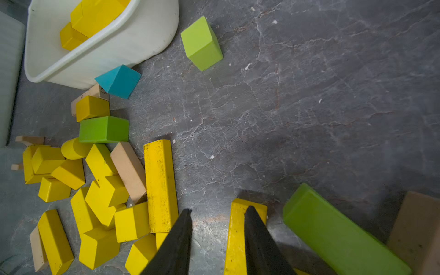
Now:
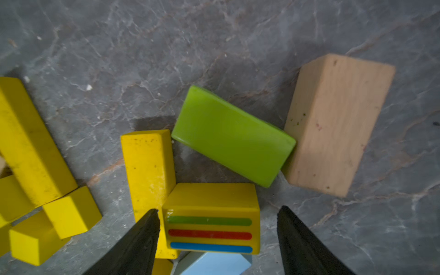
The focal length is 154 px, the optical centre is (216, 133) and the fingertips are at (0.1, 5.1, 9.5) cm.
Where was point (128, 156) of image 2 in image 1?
[234, 220]
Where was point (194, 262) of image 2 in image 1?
out of view
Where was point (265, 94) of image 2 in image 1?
[365, 203]
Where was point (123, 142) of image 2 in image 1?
[233, 207]
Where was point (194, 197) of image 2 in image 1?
out of view
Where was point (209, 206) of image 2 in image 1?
out of view
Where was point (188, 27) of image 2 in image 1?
[298, 136]
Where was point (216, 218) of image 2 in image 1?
out of view
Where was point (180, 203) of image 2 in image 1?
out of view
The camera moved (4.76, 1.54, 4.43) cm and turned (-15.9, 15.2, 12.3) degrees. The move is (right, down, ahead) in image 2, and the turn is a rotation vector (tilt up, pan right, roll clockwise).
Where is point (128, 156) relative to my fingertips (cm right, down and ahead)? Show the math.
Match in image 1: (234, 220)
Lens distortion: small
Without the rotation = (234, 220) rotated by (15.9, -15.2, -12.3) degrees = (205, 169)
Shift in x = 205 - 128 = 77 px
Pixels from centre = 205 - 216 = -11 px
Depth = (focal length · move right - pixels from centre · move ahead) / shift = (154 · 4.76 - (-11) · 4.43) / 77 = (733.04 - (-48.73)) / 77 = 781.77 / 77 = 10.2 cm
Right of the camera = (x - centre x) · depth / focal length = (128 - 216) · 10.2 / 154 = -5.8 cm
Down from the camera = (y - centre y) · depth / focal length = (156 - 133) · 10.2 / 154 = 1.5 cm
From the fingertips = (right, down, depth) - fingertips = (-5.8, 1.5, 10.2) - (0.1, 5.1, 9.5) = (-5.9, -3.6, 0.7) cm
Between the fingers? no
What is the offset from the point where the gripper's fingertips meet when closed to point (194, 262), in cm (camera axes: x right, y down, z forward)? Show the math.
Match in image 1: out of view, so can't triangulate
Depth ≈ 11.4 cm
Right of the camera ≈ -1.6 cm
Down from the camera ≈ 9.0 cm
From the fingertips = (right, down, depth) - fingertips = (-1.6, 9.0, 11.4) - (0.1, 5.1, 9.5) = (-1.7, 3.9, 1.9) cm
Between the fingers? no
